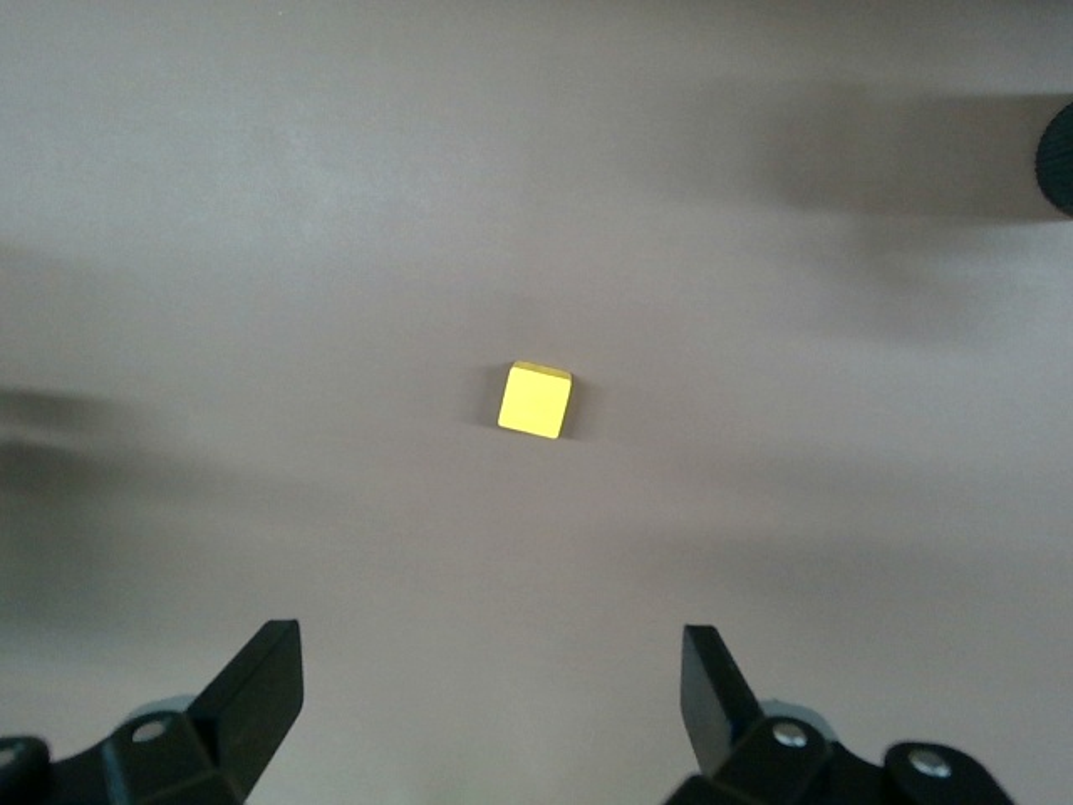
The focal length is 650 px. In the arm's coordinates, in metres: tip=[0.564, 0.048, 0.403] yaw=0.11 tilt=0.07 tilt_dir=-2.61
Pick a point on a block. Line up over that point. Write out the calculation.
Block: at (537, 399)
Where the gripper would land: (551, 415)
Error right in the image ≈ -0.011 m
Error up in the image ≈ 0.012 m
Image right, in the arm's axes = (cos(yaw), sin(yaw)) = (cos(0.11), sin(0.11)) = (0.994, 0.110)
Image up, in the arm's axes = (-sin(yaw), cos(yaw)) = (-0.110, 0.994)
Move = error right * image right + error up * image up = -0.011 * (0.994, 0.110) + 0.012 * (-0.110, 0.994) = (-0.012, 0.011) m
Target = tip + move = (0.564, 0.048) + (-0.012, 0.011) = (0.552, 0.059) m
Distance to move = sqrt((-0.012)^2 + 0.011^2) = 0.016 m
Lined up before the move (within 0.02 m)? 0.016 < 0.02, so yes
